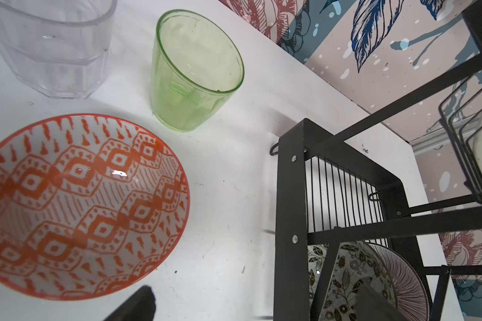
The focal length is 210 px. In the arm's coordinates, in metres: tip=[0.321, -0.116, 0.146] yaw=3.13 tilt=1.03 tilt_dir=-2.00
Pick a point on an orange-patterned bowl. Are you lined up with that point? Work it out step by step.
Orange-patterned bowl: at (75, 206)
Where the gripper would land if it went straight down: (170, 288)
Gap right in the image ≈ -0.086 m
Gap up in the image ≈ 0.057 m
Image right, in the arm's axes = (cos(yaw), sin(yaw)) = (cos(3.13), sin(3.13)) = (-1.000, 0.012)
Image up, in the arm's axes = (-sin(yaw), cos(yaw)) = (-0.012, -1.000)
Move = gap right · image right + gap up · image up = -0.086 · (-1.000, 0.012) + 0.057 · (-0.012, -1.000) = (0.085, -0.058) m
Goal = tip + move = (0.321, -0.116) + (0.085, -0.058) = (0.406, -0.174) m
Length of the move = √(0.085² + (-0.058)²) = 0.103 m
Lined up (within 0.02 m)? 0.103 ≥ 0.02, so no
